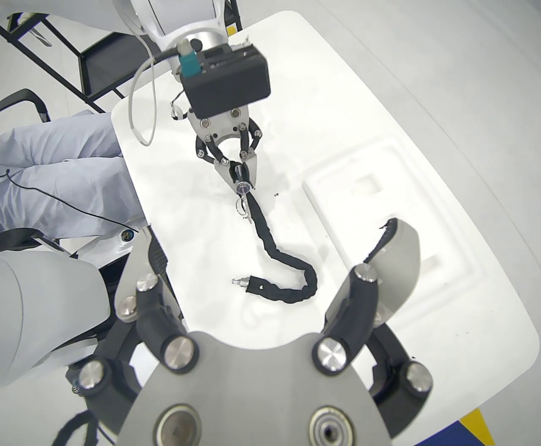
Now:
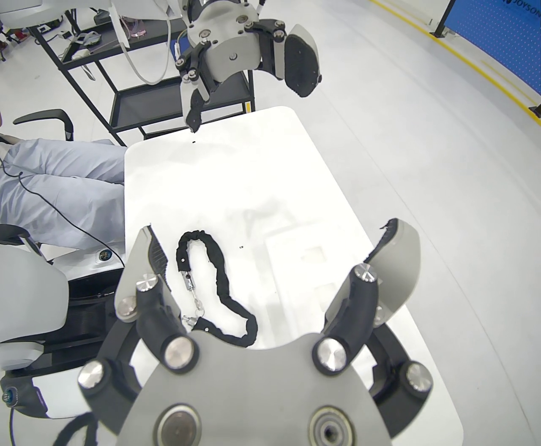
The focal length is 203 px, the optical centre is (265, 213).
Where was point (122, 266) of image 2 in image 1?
hidden
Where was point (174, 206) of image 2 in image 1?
[187, 164]
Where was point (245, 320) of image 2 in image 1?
[302, 271]
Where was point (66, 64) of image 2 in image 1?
[14, 33]
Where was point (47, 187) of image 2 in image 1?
[42, 178]
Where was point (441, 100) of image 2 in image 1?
out of view
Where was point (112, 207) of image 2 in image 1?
[117, 183]
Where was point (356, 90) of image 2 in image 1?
out of view
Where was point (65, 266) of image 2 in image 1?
[91, 255]
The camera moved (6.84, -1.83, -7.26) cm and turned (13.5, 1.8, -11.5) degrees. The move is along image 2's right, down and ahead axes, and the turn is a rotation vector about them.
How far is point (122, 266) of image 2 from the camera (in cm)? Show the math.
Match in image 1: hidden, so can't triangulate
Estimated depth ≈ 74.8 cm
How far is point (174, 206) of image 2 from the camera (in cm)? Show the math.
Match in image 1: (187, 164)
Lens distortion: small
Without the rotation = (187, 164) rotated by (-13.5, -1.8, 11.5) degrees = (189, 197)
Parallax in x = 189 - 174 = 15 px
Pixels from centre = 189 - 265 = -76 px
Depth = (focal length × move right - pixels from centre × move ahead) / parallax = (203 × 6.84 - (-76) × (-7.26)) / 15 = (1388.52 - 551.76) / 15 = 836.76 / 15 = 55.8 cm
